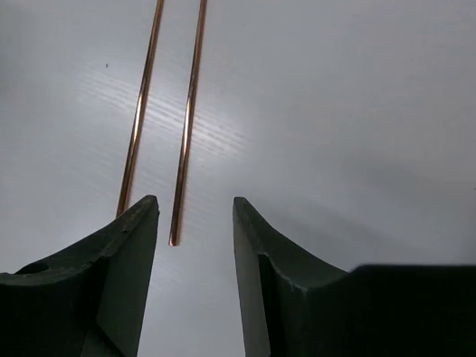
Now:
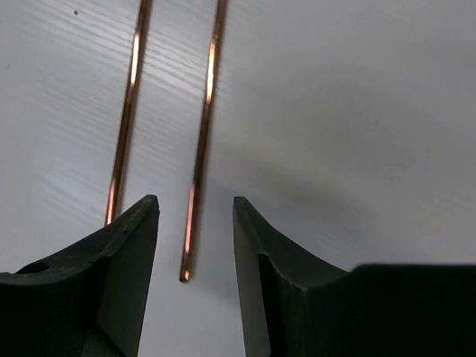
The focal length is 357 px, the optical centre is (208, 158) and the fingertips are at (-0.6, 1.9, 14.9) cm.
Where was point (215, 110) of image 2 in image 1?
[192, 137]
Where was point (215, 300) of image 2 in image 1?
[203, 261]
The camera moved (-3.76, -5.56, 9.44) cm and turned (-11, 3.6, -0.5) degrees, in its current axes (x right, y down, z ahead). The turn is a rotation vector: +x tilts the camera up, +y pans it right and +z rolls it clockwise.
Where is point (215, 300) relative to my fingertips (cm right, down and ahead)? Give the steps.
Match in image 1: (203, 261)
Lens distortion: small
With the camera's turn undone = (203, 261) rotated by (11, -3.6, 0.5) degrees = (180, 190)
Parallax in y = 190 − 300 = -110 px
Pixels from centre = 190 − 158 = 32 px
Depth = (focal length × move down − pixels from centre × move ahead) ÷ parallax = (357 × (-5.56) − 32 × 9.44) ÷ (-110) = (-1984.92 − 302.08) ÷ (-110) = -2287 ÷ (-110) = 20.8 cm
Right of the camera = (x − centre x) × depth ÷ focal length = (215 − 208) × 20.8 ÷ 357 = 0.4 cm
Down from the camera = (y − centre y) × depth ÷ focal length = (300 − 158) × 20.8 ÷ 357 = 8.3 cm
From the fingertips = (right, down, depth) − fingertips = (0.4, 8.3, 20.8) − (-0.6, 1.9, 14.9) = (1.0, 6.4, 5.9) cm
Between the fingers? no
